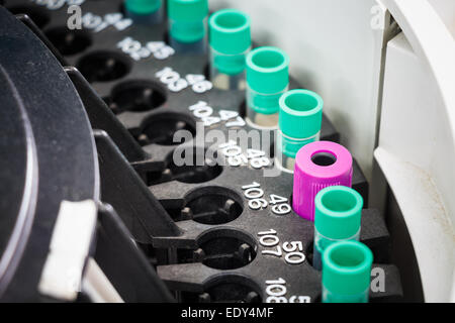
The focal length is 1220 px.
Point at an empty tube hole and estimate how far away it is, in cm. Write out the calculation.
Pixel: (226, 292)
Edge pixels: (182, 295), (259, 289)
Size in pixels = sqrt((259 - 182)^2 + (295 - 289)^2) = 77 px
Real size ≈ 2.2 cm
Depth = focal length * real size / size in pixels = 1220 * 2.2 / 77 = 34.9 cm
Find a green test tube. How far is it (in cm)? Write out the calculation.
Pixel: (297, 124)
Edge pixels: (284, 169), (307, 90)
Size in pixels = sqrt((307 - 284)^2 + (169 - 90)^2) = 82 px
Real size ≈ 2.4 cm
Depth = focal length * real size / size in pixels = 1220 * 2.4 / 82 = 35.7 cm
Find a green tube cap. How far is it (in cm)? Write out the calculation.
Pixel: (347, 267)
Edge pixels: (341, 295), (353, 241)
Size in pixels = sqrt((353 - 341)^2 + (295 - 241)^2) = 55 px
Real size ≈ 1.4 cm
Depth = focal length * real size / size in pixels = 1220 * 1.4 / 55 = 31.1 cm
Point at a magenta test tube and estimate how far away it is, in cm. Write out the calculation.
Pixel: (319, 174)
Edge pixels: (294, 210), (338, 144)
Size in pixels = sqrt((338 - 294)^2 + (210 - 144)^2) = 79 px
Real size ≈ 2.2 cm
Depth = focal length * real size / size in pixels = 1220 * 2.2 / 79 = 34.0 cm
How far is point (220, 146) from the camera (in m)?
0.380
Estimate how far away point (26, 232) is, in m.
0.293
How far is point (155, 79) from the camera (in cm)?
41.0
